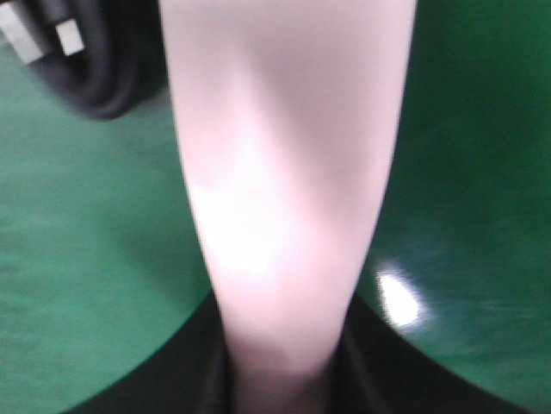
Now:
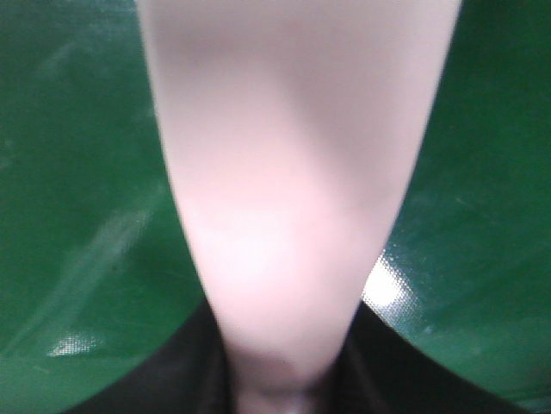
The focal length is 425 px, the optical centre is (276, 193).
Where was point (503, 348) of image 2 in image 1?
out of view
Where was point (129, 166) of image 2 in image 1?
[433, 217]
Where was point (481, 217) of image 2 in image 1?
out of view
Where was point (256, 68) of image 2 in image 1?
out of view
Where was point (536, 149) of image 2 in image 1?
out of view
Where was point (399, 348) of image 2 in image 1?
on the gripper
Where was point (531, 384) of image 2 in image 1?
out of view
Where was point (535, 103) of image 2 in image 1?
out of view
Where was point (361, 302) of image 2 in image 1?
on the gripper
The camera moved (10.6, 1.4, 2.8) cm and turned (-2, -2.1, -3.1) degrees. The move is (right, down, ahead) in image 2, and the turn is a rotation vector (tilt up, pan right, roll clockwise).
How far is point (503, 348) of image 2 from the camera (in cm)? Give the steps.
In image 1: out of view, so can't triangulate
Depth by eye ≈ 16.0 cm
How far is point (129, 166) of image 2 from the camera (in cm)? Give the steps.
In image 1: (433, 217)
Lens distortion: small
With the camera's turn undone = (433, 217) rotated by (2, 2.1, 3.1) degrees = (450, 211)
Parallax in x = 450 - 129 = 321 px
Pixels from centre = 450 - 276 = 174 px
Depth = (focal length · move right - pixels from centre · move ahead) / parallax = (425 · 10.6 - 174 · 2.8) / 321 = (4505 - 487.2) / 321 = 4017.8 / 321 = 12.5 cm
